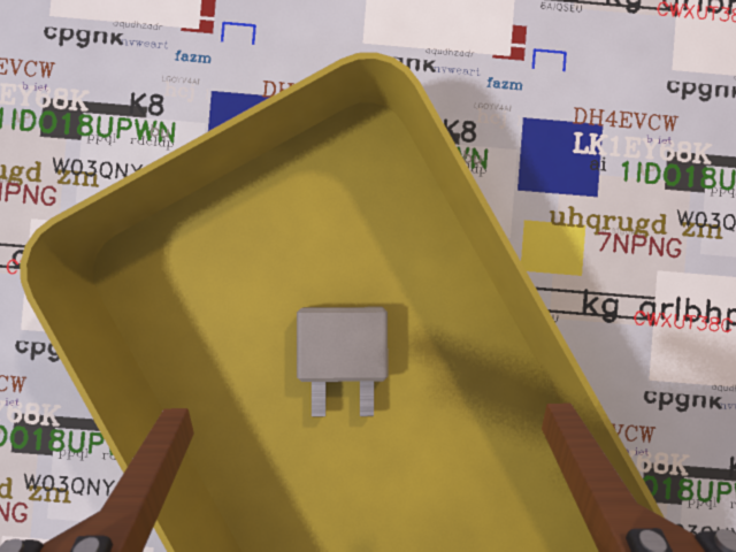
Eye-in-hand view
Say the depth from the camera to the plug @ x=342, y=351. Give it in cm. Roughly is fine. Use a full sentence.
Looking through the camera, the plug @ x=342, y=351 is about 21 cm away.

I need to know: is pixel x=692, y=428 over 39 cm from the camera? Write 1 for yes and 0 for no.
0

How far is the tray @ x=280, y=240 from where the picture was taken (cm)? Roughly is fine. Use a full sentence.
From the look of it, the tray @ x=280, y=240 is 22 cm from the camera.

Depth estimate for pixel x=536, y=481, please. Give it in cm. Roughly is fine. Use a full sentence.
In this image, the depth of pixel x=536, y=481 is roughly 22 cm.

